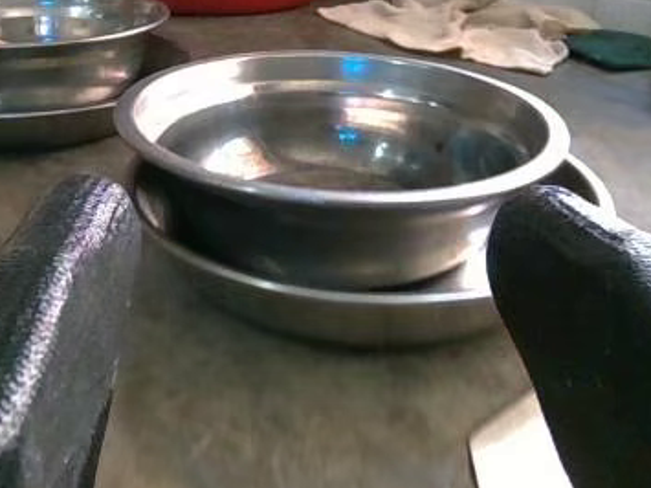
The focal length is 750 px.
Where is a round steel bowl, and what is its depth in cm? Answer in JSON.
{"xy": [331, 169], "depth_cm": 31.9}
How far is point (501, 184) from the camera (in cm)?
21.4
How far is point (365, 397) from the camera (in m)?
0.205
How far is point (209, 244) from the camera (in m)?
0.230
